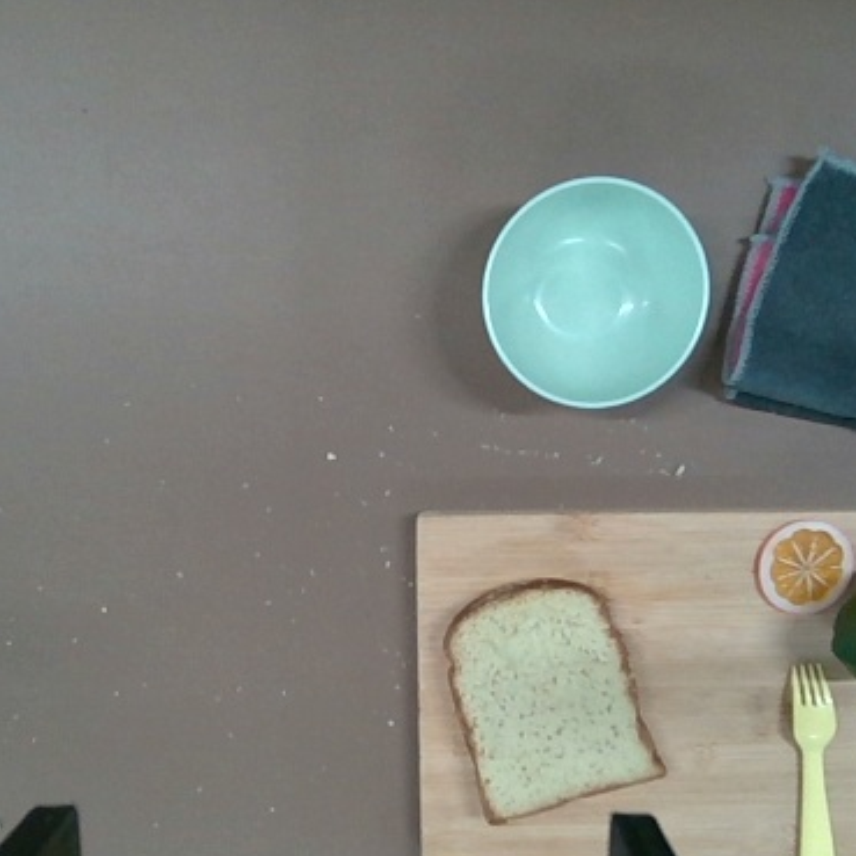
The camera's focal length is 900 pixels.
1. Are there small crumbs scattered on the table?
Yes, small pale crumbs are scattered across the table.
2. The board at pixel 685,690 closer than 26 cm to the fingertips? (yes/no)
No
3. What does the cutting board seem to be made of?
Light-coloured wood or bamboo.
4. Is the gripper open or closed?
It's open.
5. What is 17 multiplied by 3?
51
